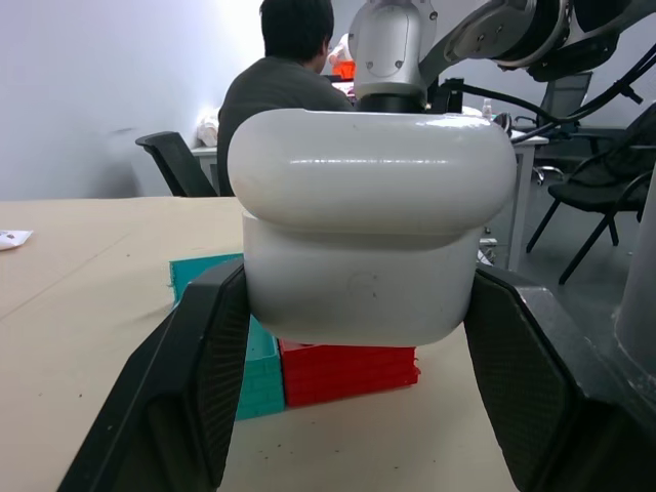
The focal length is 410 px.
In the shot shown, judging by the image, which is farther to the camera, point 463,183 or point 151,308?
point 151,308

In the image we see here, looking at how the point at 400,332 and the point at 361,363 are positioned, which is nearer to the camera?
the point at 400,332

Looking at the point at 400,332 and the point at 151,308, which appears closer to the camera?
the point at 400,332

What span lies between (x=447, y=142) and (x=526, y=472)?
0.193ft

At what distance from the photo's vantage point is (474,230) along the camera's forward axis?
8.2 centimetres

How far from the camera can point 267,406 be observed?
226 mm

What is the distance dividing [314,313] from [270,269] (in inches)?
0.53

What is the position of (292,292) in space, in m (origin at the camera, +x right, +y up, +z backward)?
(-0.007, -0.009, -0.085)

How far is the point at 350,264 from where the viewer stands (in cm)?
8.2

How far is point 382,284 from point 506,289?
24 millimetres

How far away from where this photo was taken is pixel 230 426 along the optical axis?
76 mm

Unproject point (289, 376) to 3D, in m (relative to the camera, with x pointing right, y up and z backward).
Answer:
(-0.021, -0.071, -0.222)

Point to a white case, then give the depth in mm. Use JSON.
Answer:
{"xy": [369, 246], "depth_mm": 80}

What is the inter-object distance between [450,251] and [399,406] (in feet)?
0.583

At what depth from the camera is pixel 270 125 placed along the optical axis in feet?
0.251

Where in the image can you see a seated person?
(282, 72)

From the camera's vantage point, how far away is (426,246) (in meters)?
0.080

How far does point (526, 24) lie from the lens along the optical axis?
0.274 metres

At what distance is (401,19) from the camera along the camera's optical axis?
0.913ft
